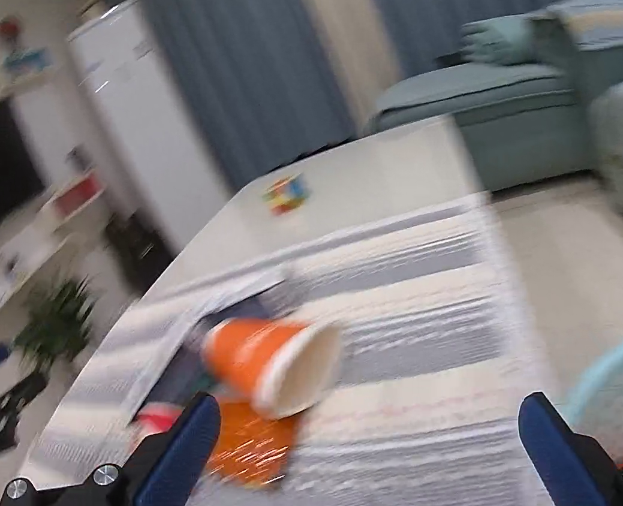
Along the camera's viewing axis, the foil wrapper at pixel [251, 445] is 9.6 inches out.
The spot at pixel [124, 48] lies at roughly 70.3 inches from the camera.
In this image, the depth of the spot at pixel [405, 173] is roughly 25.8 inches.
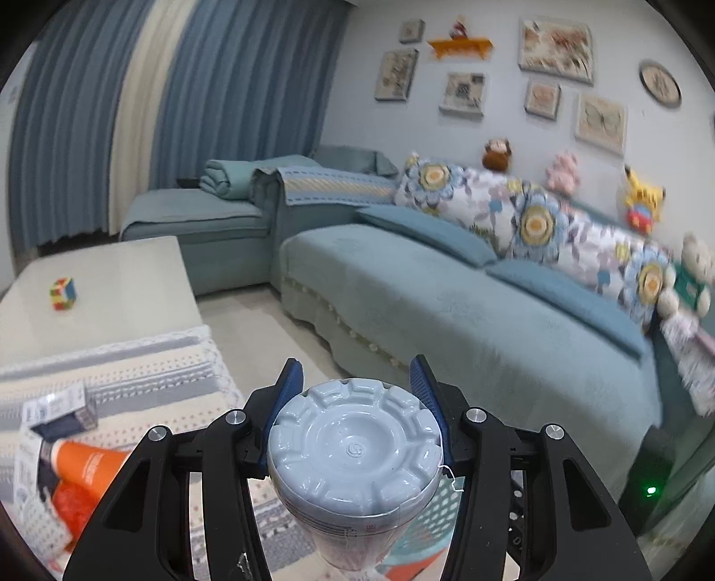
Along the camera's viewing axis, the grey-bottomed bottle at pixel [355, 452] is 2.9 inches out.
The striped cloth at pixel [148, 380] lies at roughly 11.9 inches from the camera.
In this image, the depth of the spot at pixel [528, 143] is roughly 42.3 inches.
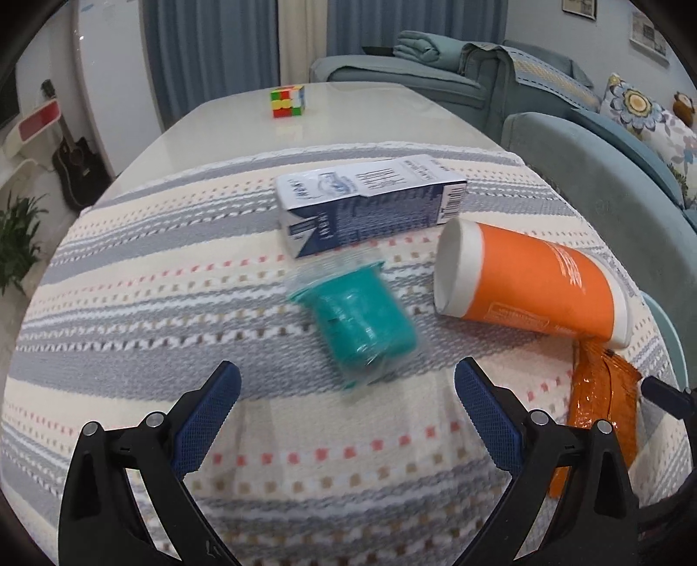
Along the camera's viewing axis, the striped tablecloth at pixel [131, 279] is 6.5 inches out.
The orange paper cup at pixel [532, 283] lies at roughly 4.0 inches from the camera.
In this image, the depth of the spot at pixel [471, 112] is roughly 36.0 inches.
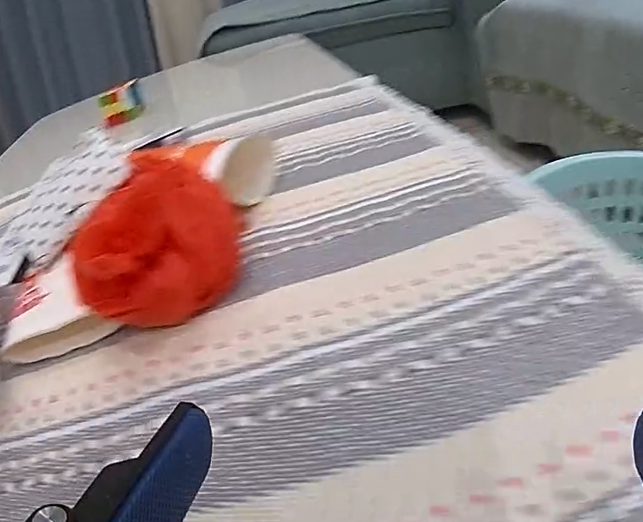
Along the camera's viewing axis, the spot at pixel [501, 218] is 11.3 inches out.
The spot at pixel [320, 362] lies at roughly 8.8 inches from the camera.
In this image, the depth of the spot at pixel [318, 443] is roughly 7.4 inches.
